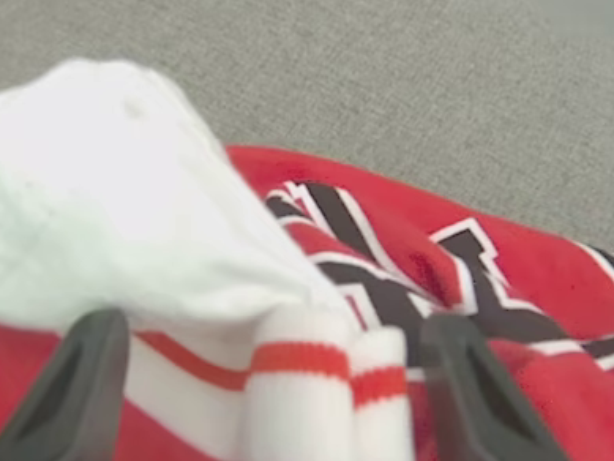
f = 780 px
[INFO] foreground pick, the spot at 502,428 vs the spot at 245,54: the spot at 502,428
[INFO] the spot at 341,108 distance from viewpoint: 27.5 centimeters
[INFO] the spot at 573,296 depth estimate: 16.5 centimeters
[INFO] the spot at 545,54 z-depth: 31.8 centimeters
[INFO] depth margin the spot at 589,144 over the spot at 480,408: 19.6 centimeters
